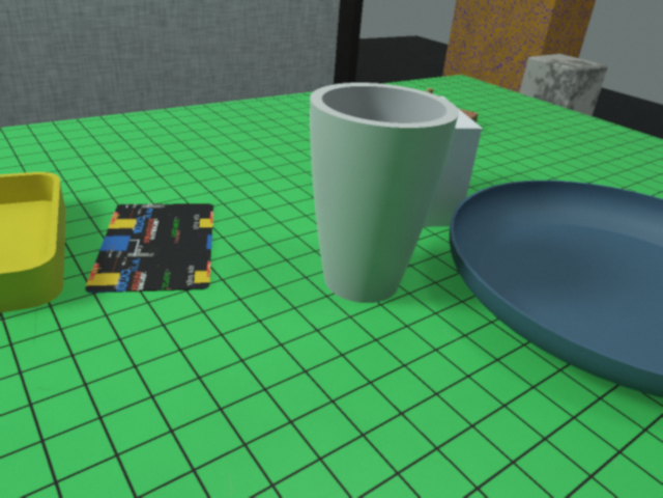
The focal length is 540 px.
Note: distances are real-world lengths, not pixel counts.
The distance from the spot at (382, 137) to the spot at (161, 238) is 142 millimeters.
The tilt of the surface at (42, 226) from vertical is 90 degrees.
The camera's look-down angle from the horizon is 31 degrees.
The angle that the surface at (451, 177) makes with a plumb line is 0 degrees.
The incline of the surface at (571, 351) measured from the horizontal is 82 degrees.
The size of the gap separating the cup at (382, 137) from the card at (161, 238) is 53 millimeters.
